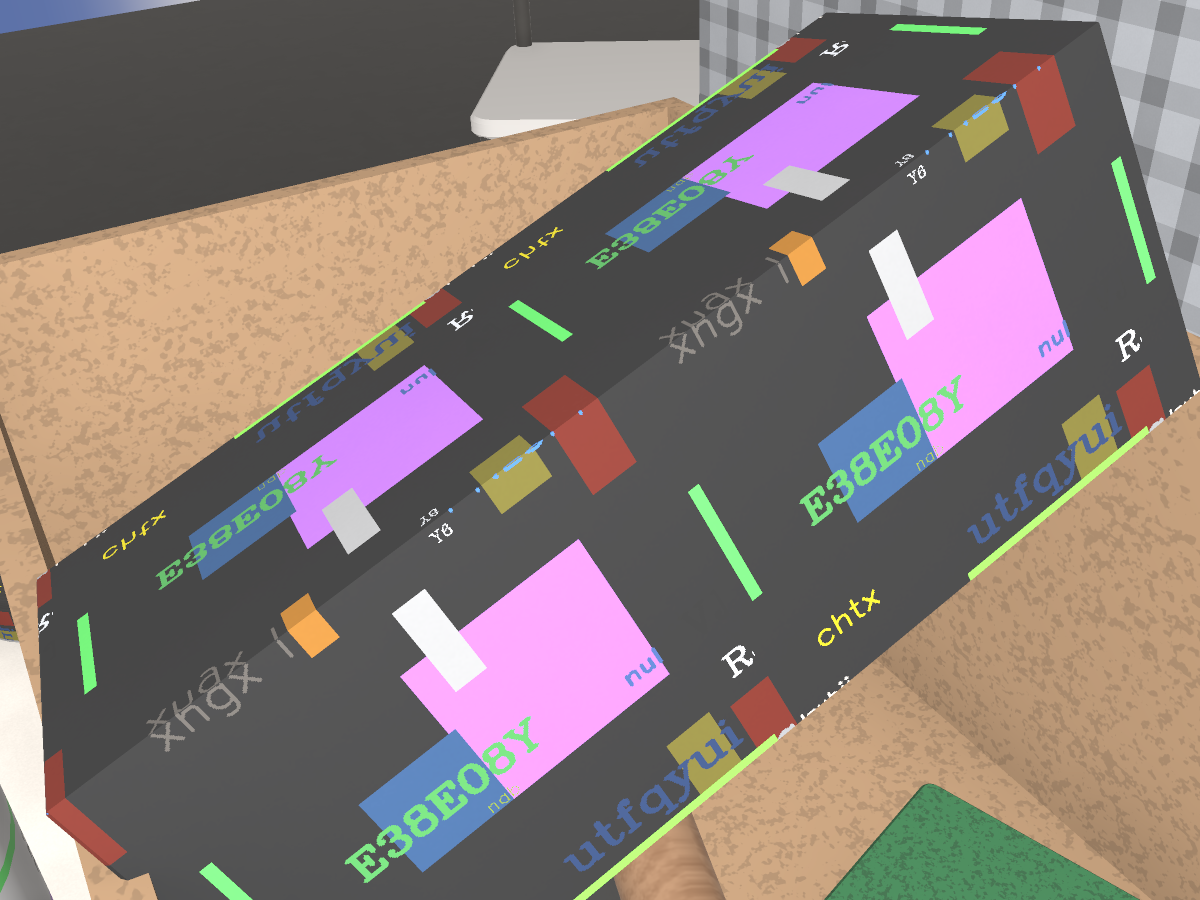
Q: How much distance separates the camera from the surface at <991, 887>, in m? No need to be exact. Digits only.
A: 0.32
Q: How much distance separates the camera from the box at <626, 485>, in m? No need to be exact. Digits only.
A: 0.19
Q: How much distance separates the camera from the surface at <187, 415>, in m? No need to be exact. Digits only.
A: 0.41
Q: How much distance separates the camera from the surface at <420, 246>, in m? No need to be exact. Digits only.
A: 0.42
